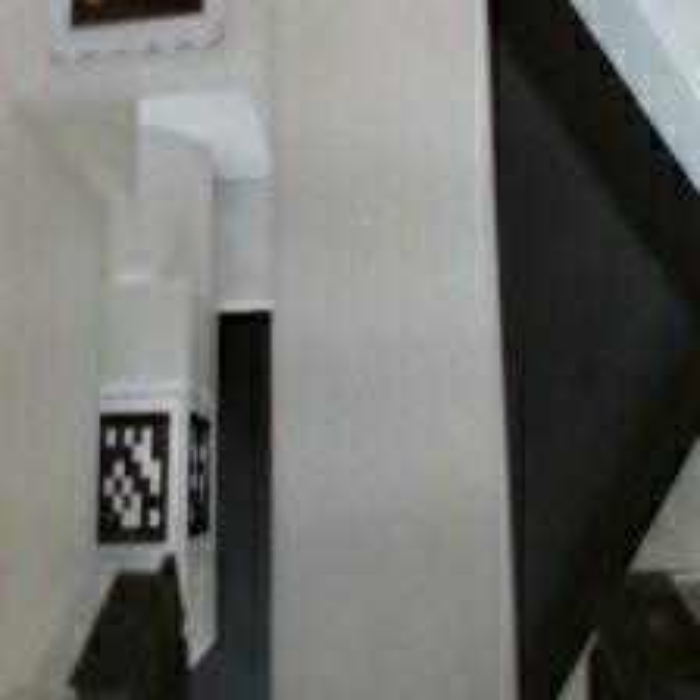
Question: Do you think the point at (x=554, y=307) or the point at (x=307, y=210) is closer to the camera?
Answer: When the point at (x=554, y=307) and the point at (x=307, y=210) are compared by distance to the camera, the closer is the point at (x=307, y=210).

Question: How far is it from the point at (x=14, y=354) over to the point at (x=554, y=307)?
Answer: The point at (x=554, y=307) lies at a distance from the point at (x=14, y=354) of about 0.160 m.

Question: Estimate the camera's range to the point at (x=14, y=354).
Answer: The range from the camera to the point at (x=14, y=354) is 0.072 m.

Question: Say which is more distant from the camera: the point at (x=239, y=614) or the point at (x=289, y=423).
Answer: Between the point at (x=239, y=614) and the point at (x=289, y=423), the one lying at greater depth is the point at (x=239, y=614).

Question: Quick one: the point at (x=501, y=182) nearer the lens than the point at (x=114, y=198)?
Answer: No.

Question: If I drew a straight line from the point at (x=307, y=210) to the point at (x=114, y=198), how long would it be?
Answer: The point at (x=114, y=198) lies at a distance from the point at (x=307, y=210) of about 0.050 m.

